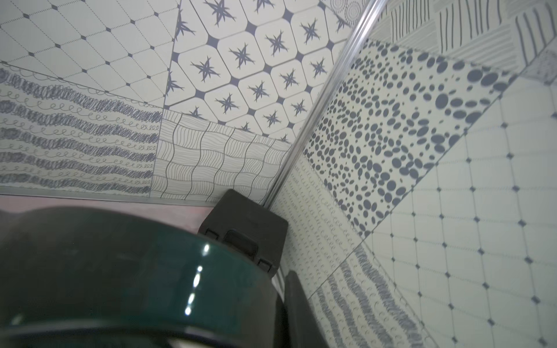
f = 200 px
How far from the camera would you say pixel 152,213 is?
I'd say 544 mm.

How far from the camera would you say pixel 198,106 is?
I'd say 486 mm.

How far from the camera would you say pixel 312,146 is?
I'd say 621 mm.

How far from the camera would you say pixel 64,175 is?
I'd say 471 mm.

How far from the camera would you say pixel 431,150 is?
I'd say 338 mm.

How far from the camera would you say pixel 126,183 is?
I'd say 537 mm.

